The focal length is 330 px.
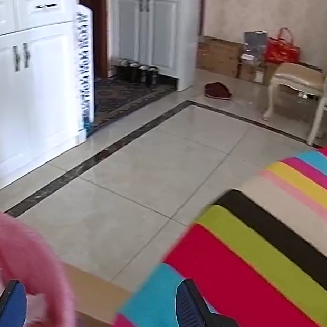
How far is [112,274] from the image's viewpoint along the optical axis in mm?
1204

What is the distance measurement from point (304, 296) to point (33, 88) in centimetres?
159.4

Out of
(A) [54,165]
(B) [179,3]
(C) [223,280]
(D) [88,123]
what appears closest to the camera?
(C) [223,280]

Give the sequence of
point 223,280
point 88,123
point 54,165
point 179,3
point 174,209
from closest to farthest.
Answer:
point 223,280
point 174,209
point 54,165
point 88,123
point 179,3

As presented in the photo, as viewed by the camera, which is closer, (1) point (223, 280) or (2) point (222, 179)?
(1) point (223, 280)

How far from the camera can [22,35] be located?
1.372 meters

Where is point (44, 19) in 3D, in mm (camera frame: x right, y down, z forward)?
(-562, -750, 1462)

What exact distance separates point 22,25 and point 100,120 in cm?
109.7

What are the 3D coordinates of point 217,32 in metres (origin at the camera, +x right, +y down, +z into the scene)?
(0.754, -1.707, 3.983)

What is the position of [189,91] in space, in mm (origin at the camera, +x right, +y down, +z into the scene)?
(267, -713, 3183)

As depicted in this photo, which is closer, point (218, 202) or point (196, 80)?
point (218, 202)

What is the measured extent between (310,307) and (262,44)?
3.872m

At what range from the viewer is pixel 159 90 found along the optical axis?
10.124 feet

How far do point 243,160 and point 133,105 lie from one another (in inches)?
42.23

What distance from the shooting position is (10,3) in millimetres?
1246

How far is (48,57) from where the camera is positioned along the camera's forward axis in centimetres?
157.6

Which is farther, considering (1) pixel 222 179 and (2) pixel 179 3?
(2) pixel 179 3

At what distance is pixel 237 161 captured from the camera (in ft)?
6.774

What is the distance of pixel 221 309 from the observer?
258mm

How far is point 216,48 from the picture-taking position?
149.51 inches

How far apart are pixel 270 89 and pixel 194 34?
38.00 inches

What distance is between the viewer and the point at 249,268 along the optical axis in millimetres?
301

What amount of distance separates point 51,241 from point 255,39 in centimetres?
342.4
